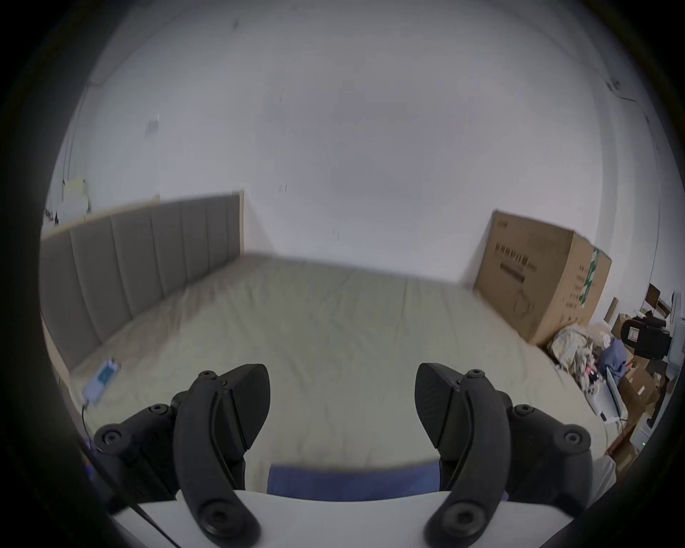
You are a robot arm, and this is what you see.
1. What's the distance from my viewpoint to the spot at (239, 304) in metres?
roughly 0.642 m
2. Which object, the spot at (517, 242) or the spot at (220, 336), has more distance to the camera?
the spot at (517, 242)
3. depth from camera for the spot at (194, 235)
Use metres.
roughly 0.715 m
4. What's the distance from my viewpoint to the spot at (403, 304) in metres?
roughly 0.796 m
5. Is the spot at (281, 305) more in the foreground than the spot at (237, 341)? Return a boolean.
false
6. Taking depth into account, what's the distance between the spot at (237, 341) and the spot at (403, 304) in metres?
roughly 0.622 m
